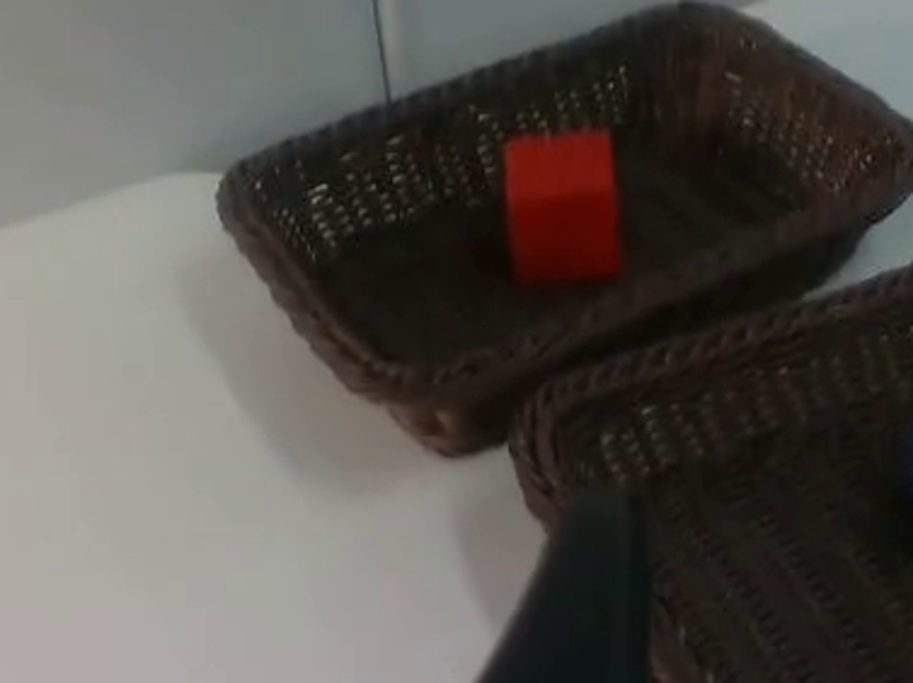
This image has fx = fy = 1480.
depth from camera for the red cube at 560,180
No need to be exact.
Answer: 66 centimeters
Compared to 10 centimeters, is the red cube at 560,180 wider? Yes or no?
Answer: no
